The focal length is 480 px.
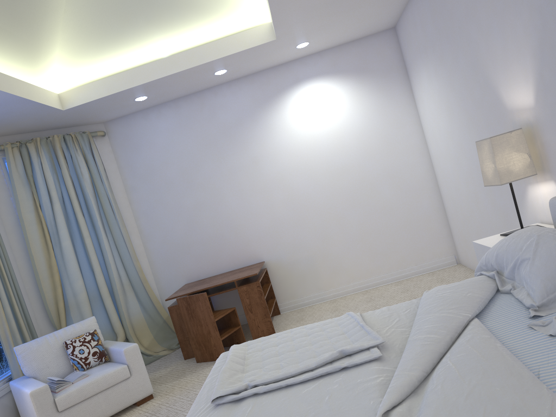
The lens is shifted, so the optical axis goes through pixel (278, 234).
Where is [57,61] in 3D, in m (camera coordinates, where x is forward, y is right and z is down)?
(4.13, -1.89, -1.49)

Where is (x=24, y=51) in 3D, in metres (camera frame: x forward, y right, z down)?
(3.72, -1.96, -1.41)

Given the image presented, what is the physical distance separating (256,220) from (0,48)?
8.83 feet

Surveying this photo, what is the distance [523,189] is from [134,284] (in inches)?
145

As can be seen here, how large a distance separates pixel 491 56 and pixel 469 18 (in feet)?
1.12

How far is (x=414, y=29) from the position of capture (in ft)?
13.9

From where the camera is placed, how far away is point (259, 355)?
217 cm

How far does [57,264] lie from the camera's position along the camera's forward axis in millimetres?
4611

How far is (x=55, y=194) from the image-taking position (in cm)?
461

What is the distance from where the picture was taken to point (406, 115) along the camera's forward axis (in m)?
4.91

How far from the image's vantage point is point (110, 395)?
3.50 meters

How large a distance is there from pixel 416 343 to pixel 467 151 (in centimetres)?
255

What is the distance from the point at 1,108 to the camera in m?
3.79

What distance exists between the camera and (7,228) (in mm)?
4444

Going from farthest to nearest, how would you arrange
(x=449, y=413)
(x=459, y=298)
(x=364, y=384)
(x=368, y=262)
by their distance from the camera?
(x=368, y=262) → (x=459, y=298) → (x=364, y=384) → (x=449, y=413)

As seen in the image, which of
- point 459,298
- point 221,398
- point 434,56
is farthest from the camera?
point 434,56

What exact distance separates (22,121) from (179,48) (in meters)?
1.53

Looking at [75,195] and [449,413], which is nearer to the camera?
[449,413]

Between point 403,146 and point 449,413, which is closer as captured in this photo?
point 449,413

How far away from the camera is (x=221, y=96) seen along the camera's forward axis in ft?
16.4

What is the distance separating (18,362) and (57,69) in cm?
251

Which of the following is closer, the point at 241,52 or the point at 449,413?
the point at 449,413

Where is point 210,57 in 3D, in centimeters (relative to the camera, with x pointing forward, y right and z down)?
(416, -58, -153)
